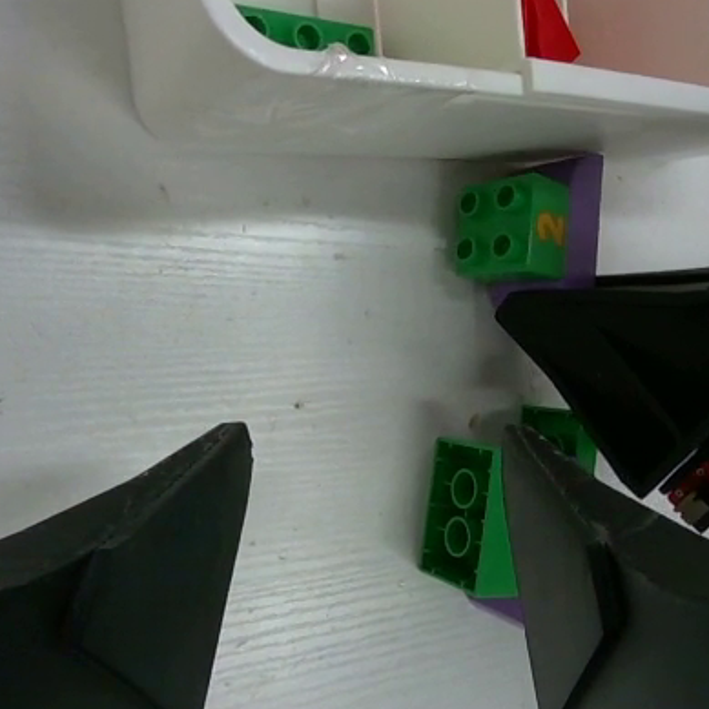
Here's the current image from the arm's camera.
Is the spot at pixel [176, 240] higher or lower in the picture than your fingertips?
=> Higher
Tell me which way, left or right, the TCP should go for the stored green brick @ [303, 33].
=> Left
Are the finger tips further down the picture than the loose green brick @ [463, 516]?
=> No
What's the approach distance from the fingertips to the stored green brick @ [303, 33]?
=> 0.117 m
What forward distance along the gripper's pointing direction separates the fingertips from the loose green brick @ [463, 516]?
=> 0.028 m
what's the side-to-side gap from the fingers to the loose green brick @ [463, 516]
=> 0.023 m right
